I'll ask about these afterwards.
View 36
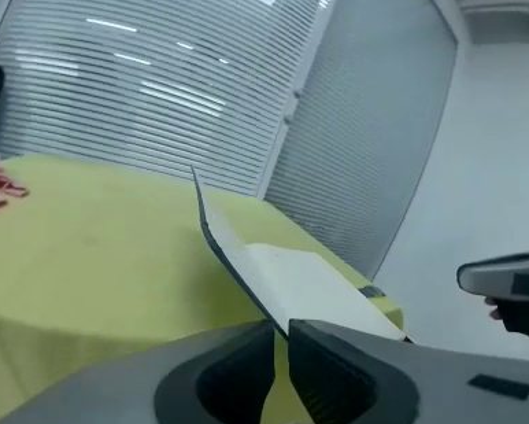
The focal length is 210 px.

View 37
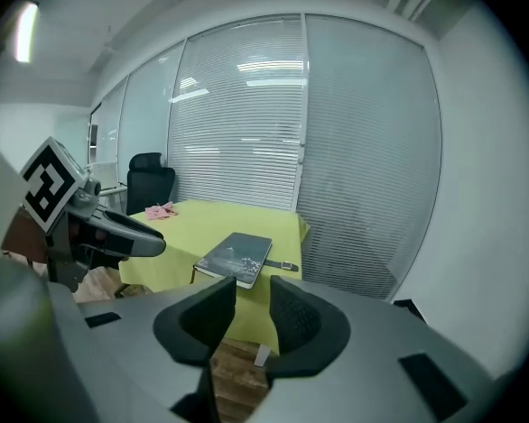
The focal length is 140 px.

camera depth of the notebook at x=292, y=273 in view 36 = 25.7cm
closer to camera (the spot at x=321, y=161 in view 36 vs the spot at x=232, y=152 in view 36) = the spot at x=232, y=152 in view 36
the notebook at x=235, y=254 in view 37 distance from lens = 33.6cm
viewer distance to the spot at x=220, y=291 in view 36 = 20.0cm
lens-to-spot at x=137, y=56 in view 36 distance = 47.1cm
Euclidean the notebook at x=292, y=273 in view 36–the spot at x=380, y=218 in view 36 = 108.2cm
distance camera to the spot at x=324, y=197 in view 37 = 79.2cm
